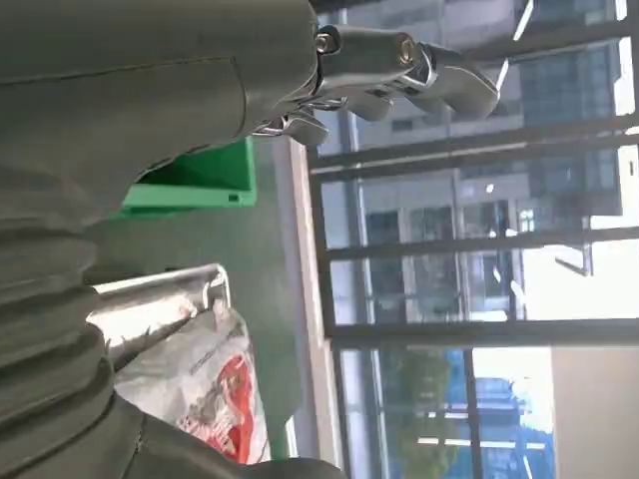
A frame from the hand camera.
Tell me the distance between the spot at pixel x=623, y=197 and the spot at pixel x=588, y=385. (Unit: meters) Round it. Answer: Around 1.1 meters.
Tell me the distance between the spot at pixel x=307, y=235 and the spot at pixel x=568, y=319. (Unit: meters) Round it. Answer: Around 1.8 meters.
